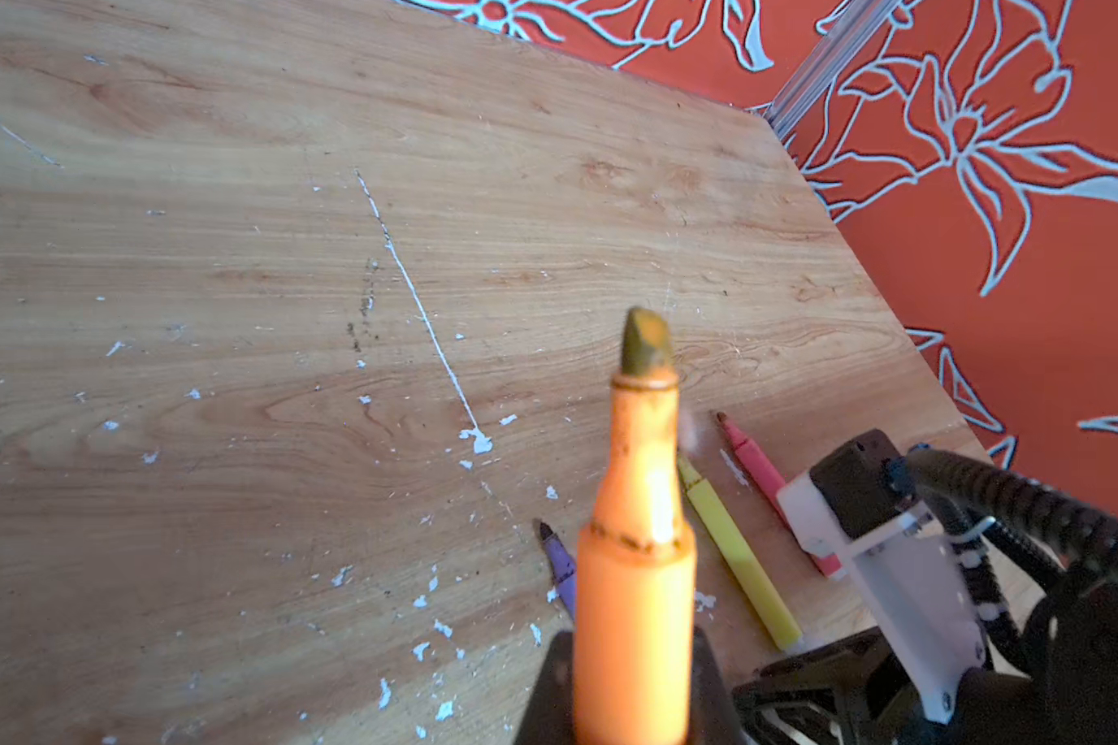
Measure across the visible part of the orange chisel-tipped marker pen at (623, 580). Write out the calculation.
True size ≈ 1.4 cm
Edges: (576, 579), (693, 583)
Size in pixels = √((693 − 576)² + (583 − 579)²) = 117 px
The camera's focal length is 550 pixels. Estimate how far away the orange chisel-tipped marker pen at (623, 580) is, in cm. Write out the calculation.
Depth = focal length × true size ÷ size in pixels = 550 × 1.4 ÷ 117 = 6.6 cm
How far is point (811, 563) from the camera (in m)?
0.356
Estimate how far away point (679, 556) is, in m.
0.065
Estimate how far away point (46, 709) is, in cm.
16.1
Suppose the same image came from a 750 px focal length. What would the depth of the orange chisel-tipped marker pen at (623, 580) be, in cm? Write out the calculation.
Depth = focal length × true size ÷ size in pixels = 750 × 1.4 ÷ 117 = 9.0 cm
